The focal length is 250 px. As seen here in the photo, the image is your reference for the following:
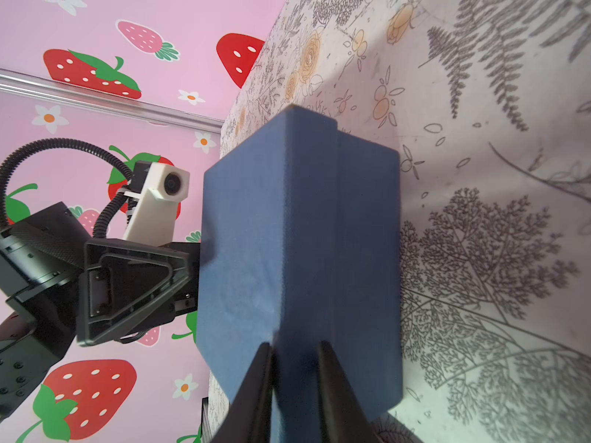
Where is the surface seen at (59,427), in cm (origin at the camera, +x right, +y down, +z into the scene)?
(-52.7, 43.1, 56.7)

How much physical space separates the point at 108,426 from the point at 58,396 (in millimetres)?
131

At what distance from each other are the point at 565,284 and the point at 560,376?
2.7 centimetres

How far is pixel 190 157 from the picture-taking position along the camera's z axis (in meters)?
0.707

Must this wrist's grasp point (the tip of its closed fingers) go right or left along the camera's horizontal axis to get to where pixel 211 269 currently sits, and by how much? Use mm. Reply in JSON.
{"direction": "left", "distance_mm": 59}

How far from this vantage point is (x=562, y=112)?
8.0cm

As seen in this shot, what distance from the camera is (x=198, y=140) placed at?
0.718 meters

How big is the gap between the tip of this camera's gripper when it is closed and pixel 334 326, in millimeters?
19

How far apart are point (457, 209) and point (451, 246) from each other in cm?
1.6

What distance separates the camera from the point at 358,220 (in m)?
0.114

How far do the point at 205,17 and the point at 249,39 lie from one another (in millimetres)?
73

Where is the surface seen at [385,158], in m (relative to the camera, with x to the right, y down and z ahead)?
(0.047, -0.031, 0.128)

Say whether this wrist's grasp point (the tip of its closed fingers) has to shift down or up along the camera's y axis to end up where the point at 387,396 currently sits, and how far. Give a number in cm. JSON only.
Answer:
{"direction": "down", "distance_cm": 3.2}

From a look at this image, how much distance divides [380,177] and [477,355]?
81 millimetres

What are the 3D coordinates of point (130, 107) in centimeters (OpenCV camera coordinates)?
(-41.8, -27.2, 62.5)

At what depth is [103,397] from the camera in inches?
23.75

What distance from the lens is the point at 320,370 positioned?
0.079 m

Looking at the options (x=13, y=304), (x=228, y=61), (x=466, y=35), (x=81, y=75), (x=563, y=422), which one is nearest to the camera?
(x=563, y=422)

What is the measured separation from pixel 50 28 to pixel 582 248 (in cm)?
68.7

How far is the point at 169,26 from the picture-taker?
0.402 metres

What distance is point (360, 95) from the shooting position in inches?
6.70

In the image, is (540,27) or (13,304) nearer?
(540,27)

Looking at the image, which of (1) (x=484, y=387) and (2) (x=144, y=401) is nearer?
(1) (x=484, y=387)

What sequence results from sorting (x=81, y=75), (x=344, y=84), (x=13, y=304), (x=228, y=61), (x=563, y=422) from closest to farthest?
(x=563, y=422) < (x=344, y=84) < (x=13, y=304) < (x=228, y=61) < (x=81, y=75)

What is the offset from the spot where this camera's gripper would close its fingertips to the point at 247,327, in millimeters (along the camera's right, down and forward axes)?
(-21, -4, 18)

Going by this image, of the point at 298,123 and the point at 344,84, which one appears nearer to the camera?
the point at 298,123

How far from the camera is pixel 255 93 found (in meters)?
0.404
